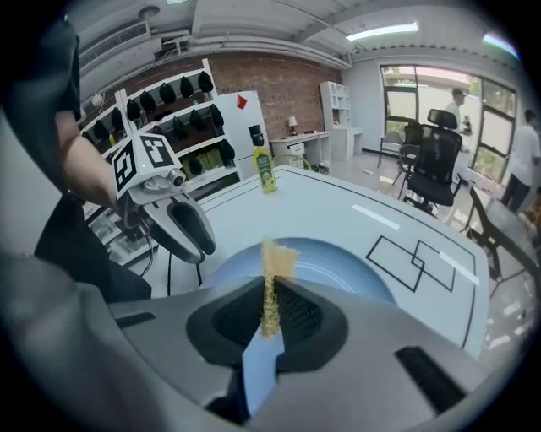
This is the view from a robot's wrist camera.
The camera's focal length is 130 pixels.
I'd like to know which is nearer the camera: the point at <223, 164> or the point at <306, 235>. Answer: the point at <306, 235>
The point at <381, 272> is how far from the camera? Answer: 0.15 meters
camera to the point at <246, 118> distance pls Answer: 1.41 meters
